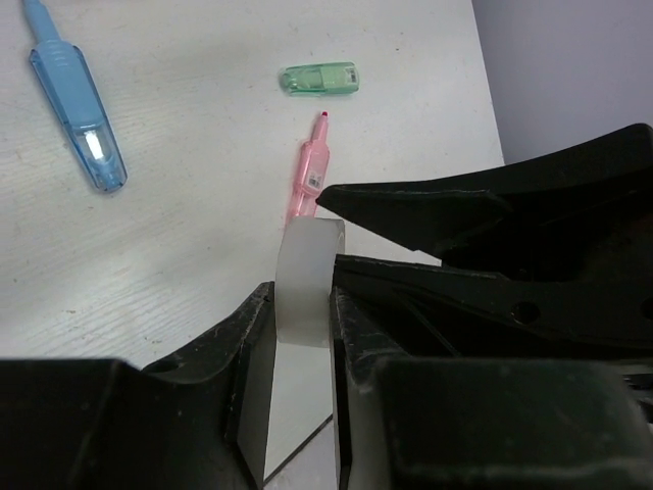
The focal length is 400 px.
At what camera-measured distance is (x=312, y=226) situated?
0.505 ft

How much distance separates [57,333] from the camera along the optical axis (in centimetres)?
23.6

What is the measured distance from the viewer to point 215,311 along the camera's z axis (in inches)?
11.92

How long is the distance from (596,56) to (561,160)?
507 mm

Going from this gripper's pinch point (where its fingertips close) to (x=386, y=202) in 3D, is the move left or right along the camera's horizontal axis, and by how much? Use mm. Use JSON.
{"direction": "right", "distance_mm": 33}

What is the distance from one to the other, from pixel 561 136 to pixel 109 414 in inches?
27.11

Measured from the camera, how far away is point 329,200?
0.175m

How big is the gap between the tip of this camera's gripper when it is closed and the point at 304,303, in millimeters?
7

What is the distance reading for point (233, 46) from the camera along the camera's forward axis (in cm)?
30.7

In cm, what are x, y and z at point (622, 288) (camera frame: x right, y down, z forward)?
(8.9, 1.2, 11.6)

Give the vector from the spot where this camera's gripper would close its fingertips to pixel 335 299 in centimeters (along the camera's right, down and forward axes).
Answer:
(1.0, -0.1, -2.3)

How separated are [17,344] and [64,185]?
0.310 feet

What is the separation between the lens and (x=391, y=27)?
1.405 ft

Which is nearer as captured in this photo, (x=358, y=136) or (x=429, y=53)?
(x=358, y=136)

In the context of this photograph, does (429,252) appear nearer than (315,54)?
Yes

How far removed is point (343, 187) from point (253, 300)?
6.8cm

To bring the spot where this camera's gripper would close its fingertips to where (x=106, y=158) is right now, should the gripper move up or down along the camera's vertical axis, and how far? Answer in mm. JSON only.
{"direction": "up", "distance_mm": 71}

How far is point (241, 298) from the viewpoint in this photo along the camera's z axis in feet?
1.039

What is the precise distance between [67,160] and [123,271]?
0.244ft

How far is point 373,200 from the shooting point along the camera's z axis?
0.168m

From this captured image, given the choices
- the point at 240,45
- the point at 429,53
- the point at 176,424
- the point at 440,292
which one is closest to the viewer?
the point at 176,424

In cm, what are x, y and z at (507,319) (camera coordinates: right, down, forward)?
(6.0, 2.2, 12.6)

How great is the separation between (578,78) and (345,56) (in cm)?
36.5

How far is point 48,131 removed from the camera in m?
0.231

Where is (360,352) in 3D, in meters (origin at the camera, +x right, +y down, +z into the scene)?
(0.009, 0.022, 0.083)

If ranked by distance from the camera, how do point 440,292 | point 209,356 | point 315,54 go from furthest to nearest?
point 315,54, point 440,292, point 209,356

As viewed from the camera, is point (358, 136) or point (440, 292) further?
point (358, 136)
